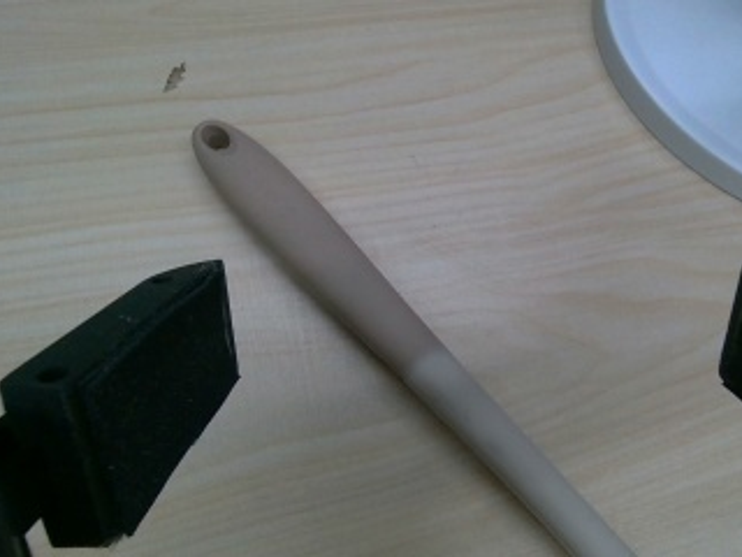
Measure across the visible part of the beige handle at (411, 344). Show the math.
Actual span ≈ 1.7 cm
Edge pixels: (387, 367), (428, 329)
Span in pixels = √((428 - 387)² + (367 - 329)²) = 56 px
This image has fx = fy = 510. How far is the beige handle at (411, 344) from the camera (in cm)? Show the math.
Depth = focal length × actual span / span in pixels = 510 × 1.7 / 56 = 15.5 cm
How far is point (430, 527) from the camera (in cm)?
14.7
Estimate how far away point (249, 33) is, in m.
0.216
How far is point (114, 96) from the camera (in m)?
0.196
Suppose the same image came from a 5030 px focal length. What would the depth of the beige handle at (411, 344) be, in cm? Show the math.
Depth = focal length × actual span / span in pixels = 5030 × 1.7 / 56 = 152.7 cm
